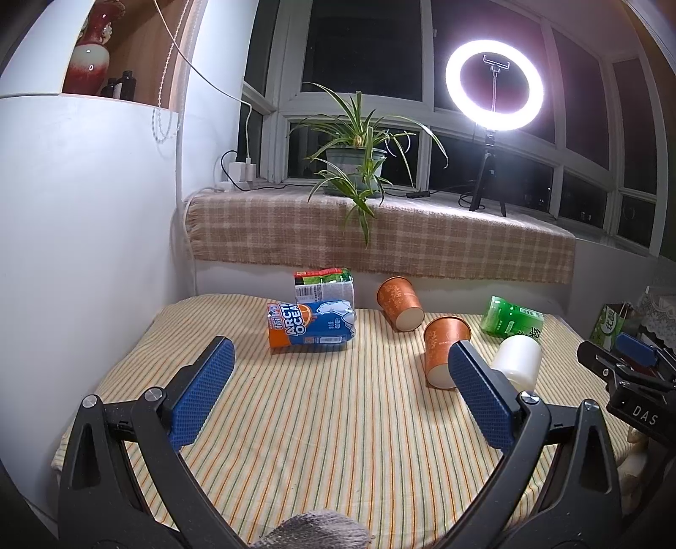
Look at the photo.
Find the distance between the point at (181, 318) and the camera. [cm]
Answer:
About 39.7cm
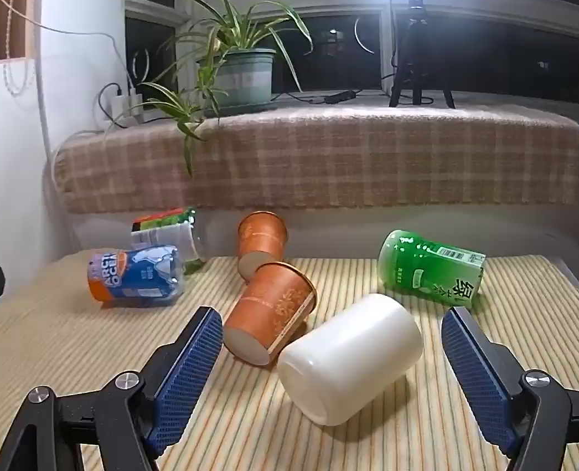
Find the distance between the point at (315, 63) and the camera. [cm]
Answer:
About 110.8cm
